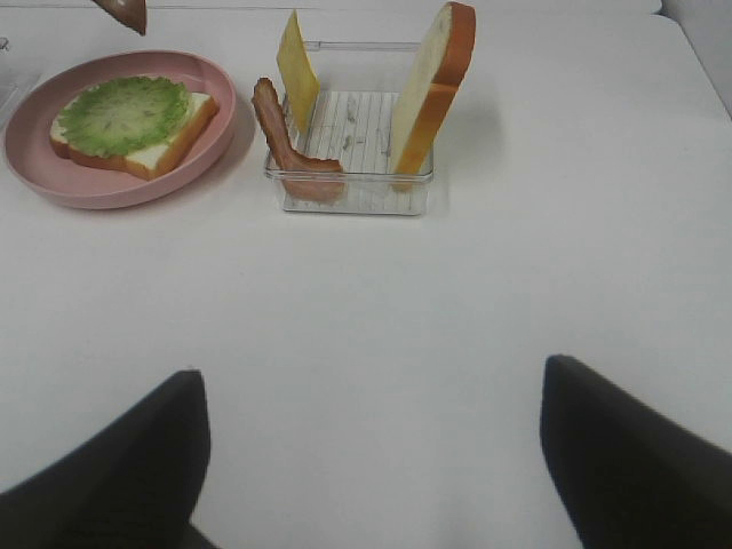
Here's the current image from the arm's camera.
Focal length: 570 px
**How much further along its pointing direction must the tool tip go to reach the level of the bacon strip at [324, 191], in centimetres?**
34.2

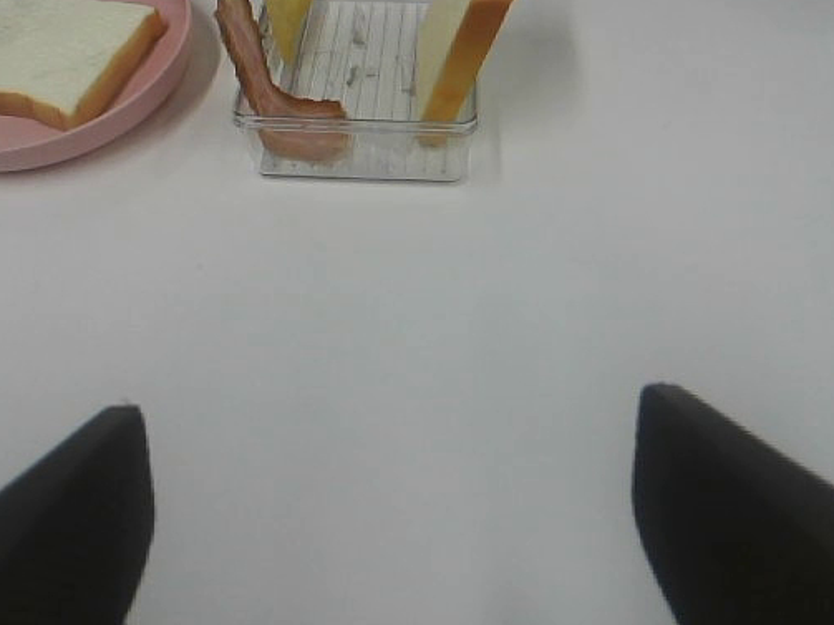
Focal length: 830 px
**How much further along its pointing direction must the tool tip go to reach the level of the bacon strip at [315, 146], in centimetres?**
34.2

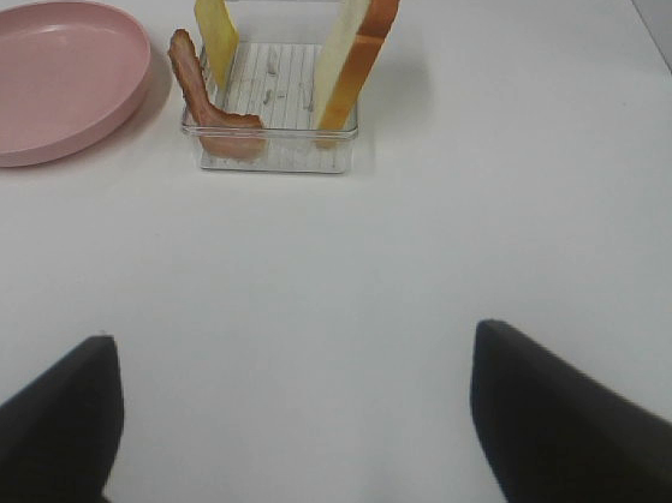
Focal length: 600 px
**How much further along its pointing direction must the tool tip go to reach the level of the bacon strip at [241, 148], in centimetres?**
34.2

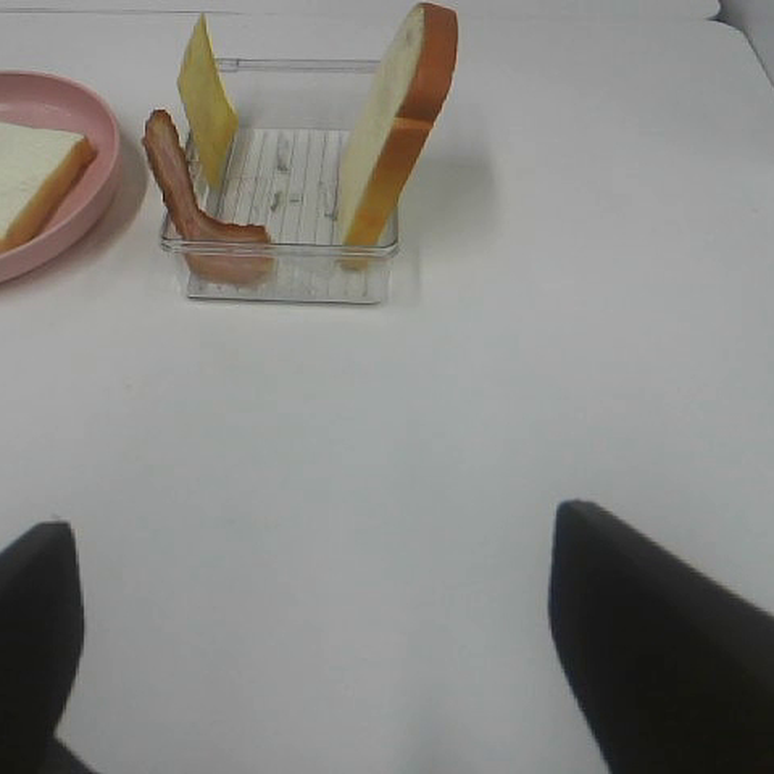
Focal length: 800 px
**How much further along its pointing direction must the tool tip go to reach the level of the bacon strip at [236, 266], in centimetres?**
34.1

